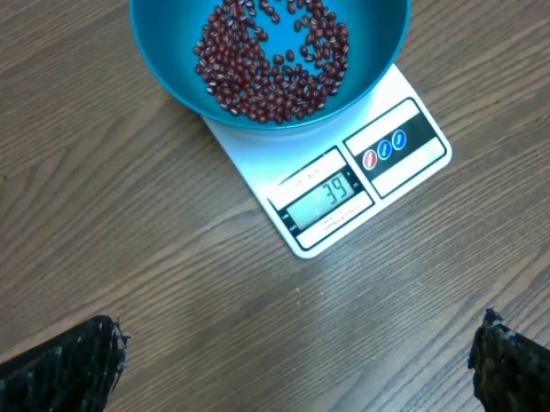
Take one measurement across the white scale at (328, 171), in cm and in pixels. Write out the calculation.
Real span ≈ 15.1 cm
Opposite edges: (254, 192), (411, 86)
Span in the image = √((411 - 254)² + (192 - 86)²) = 189 px
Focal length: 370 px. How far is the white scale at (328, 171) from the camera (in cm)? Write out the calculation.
Distance from the camera = focal length × real span / span in the image = 370 × 15.1 / 189 = 29.6 cm
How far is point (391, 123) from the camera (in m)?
0.294
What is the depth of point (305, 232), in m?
0.287
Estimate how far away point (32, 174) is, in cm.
30.7
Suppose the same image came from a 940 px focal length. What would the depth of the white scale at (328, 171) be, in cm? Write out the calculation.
Distance from the camera = focal length × real span / span in the image = 940 × 15.1 / 189 = 75.1 cm
